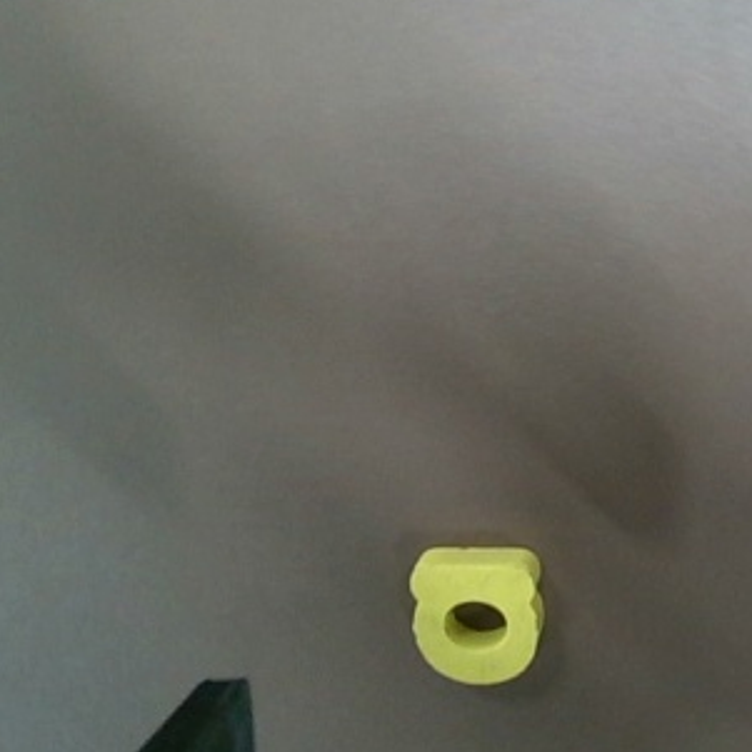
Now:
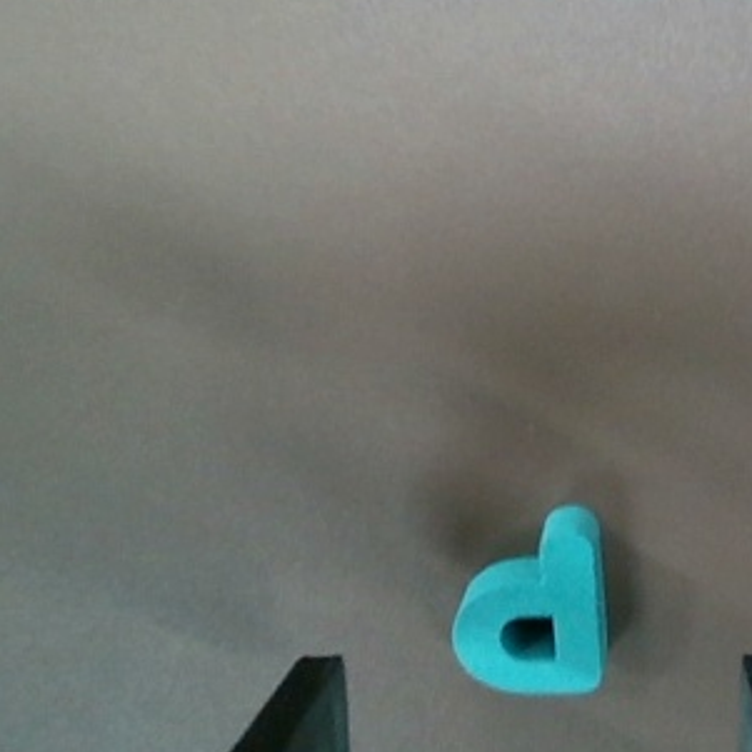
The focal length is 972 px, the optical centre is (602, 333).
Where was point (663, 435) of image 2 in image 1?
out of view
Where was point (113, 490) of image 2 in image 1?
[130, 720]
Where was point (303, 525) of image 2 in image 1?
out of view
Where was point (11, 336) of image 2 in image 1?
[106, 585]
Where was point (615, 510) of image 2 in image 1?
out of view
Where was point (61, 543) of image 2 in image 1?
[67, 740]
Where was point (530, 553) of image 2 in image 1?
out of view
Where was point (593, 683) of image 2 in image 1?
out of view
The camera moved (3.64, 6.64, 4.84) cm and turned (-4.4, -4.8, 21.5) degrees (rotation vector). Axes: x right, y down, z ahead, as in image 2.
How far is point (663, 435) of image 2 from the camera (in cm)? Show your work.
Same point in image 1: out of view, so can't triangulate
Depth by eye: about 15.8 cm
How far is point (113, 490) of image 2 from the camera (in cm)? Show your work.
Same point in image 1: (130, 720)
Lens distortion: small
Without the rotation = (130, 720) rotated by (4.4, 4.8, -21.5) degrees = (386, 749)
Disparity in x = 386 - 113 = 273 px
Pixels from centre = 386 - 602 = -216 px
Depth = (focal length * move right - pixels from centre * move ahead) / disparity = (972 * 3.64 - (-216) * 4.84) / 273 = (3538.08 - (-1045.44)) / 273 = 4583.52 / 273 = 16.8 cm
